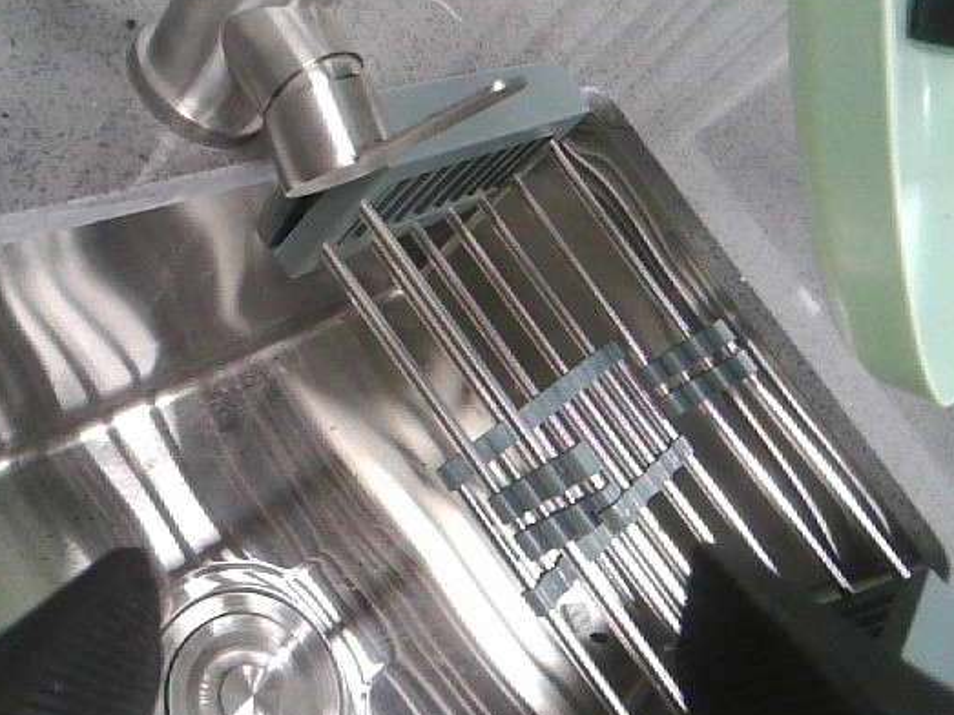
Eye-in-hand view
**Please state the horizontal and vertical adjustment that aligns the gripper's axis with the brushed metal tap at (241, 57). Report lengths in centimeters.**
Shift 5.5 cm to the left and 6.3 cm up.

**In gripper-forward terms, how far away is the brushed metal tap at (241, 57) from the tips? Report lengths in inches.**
8.2 in from the fingertips.

